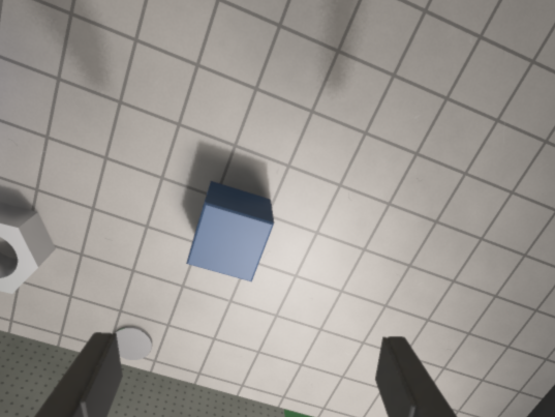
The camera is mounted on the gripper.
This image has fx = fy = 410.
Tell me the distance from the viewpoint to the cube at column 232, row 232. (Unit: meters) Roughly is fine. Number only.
0.15
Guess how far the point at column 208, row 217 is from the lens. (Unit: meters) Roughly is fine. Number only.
0.15
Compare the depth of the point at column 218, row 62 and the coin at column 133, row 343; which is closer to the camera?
point at column 218, row 62
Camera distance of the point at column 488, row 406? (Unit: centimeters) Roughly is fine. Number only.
23
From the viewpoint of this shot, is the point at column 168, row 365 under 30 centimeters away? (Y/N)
Y
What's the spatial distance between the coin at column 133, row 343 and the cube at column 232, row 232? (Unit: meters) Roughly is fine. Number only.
0.09
